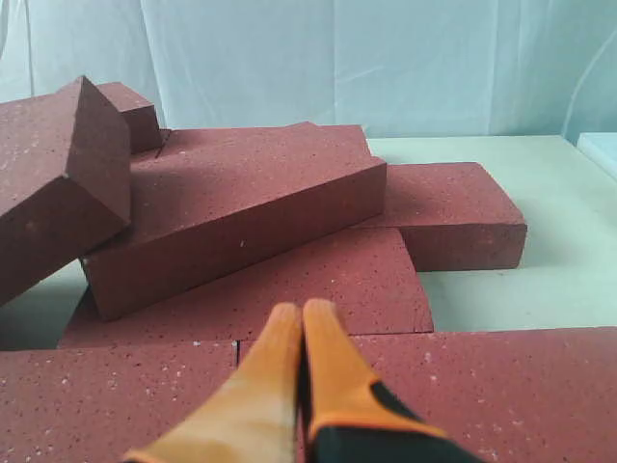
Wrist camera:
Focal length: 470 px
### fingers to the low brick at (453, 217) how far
31.7 centimeters

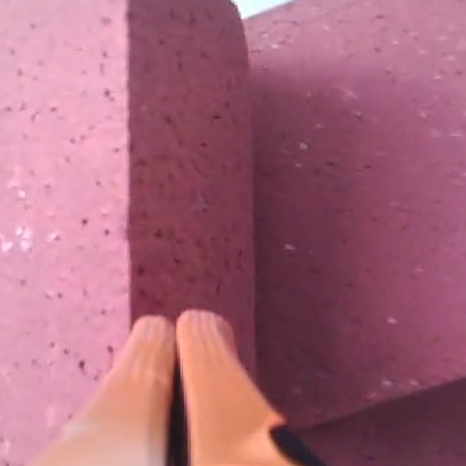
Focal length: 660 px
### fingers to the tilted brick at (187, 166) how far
4.5 centimeters

